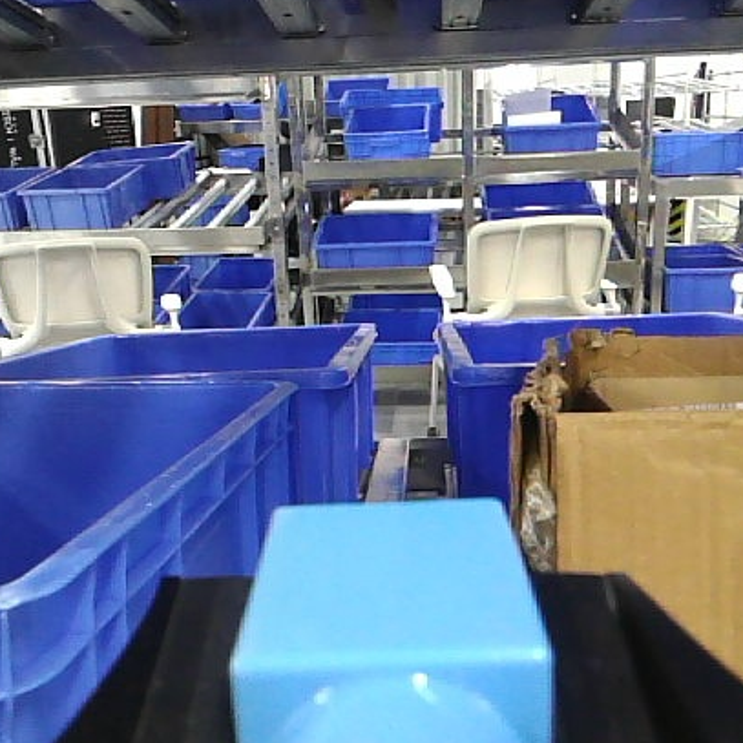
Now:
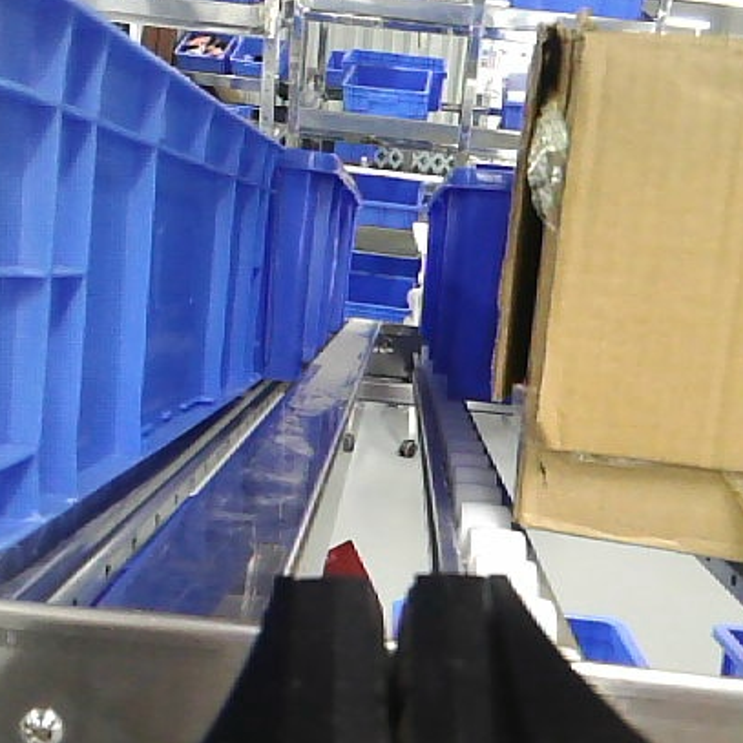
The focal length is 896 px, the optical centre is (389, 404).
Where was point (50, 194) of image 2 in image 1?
hidden
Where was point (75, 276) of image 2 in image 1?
hidden
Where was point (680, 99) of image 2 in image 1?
[654, 472]
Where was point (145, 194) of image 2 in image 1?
hidden
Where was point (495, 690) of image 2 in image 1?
on the gripper
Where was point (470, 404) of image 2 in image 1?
hidden
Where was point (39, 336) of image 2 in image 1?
out of view
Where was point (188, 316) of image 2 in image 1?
hidden
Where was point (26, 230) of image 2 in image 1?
out of view
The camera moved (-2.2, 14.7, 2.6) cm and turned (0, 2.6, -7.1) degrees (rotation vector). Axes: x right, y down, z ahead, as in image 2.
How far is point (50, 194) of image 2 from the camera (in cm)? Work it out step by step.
In image 1: hidden, so can't triangulate
Estimated depth ~ 26.0 cm
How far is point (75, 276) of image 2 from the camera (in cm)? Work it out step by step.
In image 1: hidden, so can't triangulate
Estimated depth ~ 28.4 cm
